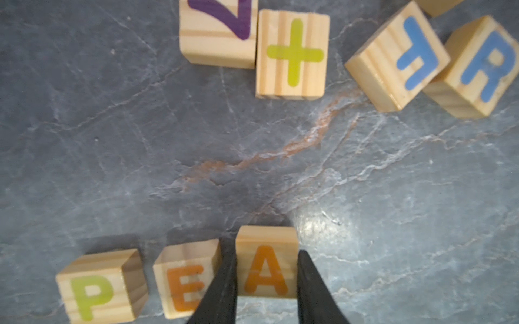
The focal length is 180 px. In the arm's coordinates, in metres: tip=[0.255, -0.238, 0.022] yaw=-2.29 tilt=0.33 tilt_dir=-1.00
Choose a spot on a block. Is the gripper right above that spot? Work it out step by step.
Block: pixel (101, 282)
Where the gripper would land: (260, 262)
Gap right in the picture ≈ -0.076 m
Gap up in the picture ≈ -0.001 m
Picture right, in the arm's axes = (cos(yaw), sin(yaw)) = (cos(-2.29), sin(-2.29)) = (-0.659, -0.752)
Picture up, in the arm's axes = (-sin(yaw), cos(yaw)) = (0.752, -0.659)
Move = gap right · picture right + gap up · picture up = -0.076 · (-0.659, -0.752) + (-0.001) · (0.752, -0.659) = (0.049, 0.058) m
New position = tip + move = (0.255, -0.238) + (0.049, 0.058) = (0.304, -0.180) m
Length of the move = √(0.049² + 0.058²) = 0.076 m
Lined up (within 0.02 m)? 0.076 ≥ 0.02, so no
